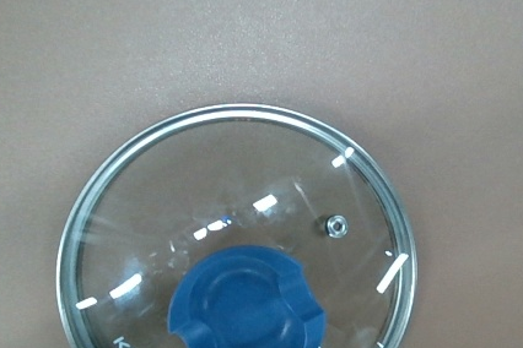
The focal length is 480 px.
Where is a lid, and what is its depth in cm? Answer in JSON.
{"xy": [236, 256], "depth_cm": 18.1}
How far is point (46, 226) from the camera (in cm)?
22.0
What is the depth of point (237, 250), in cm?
18.2
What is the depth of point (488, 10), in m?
0.23
